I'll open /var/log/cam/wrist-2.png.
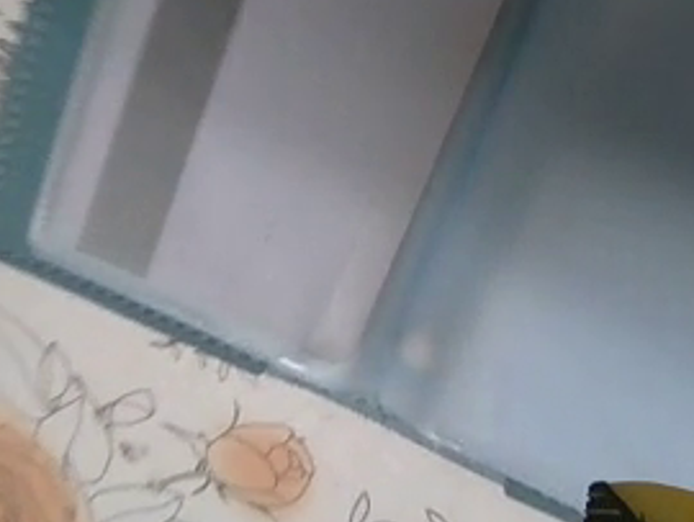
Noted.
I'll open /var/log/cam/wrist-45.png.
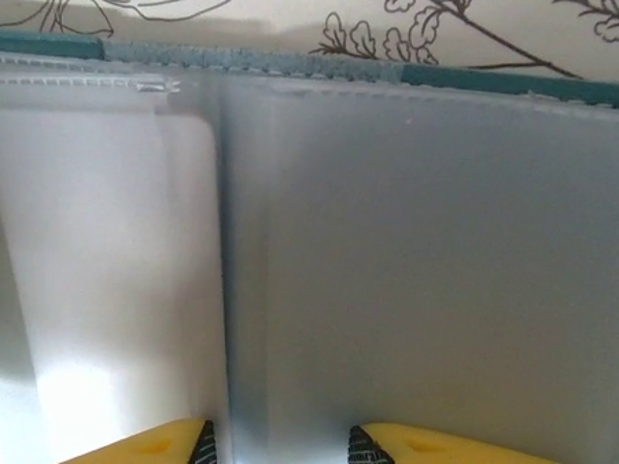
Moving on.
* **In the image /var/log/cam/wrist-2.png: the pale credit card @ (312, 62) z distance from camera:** 0.15 meters.
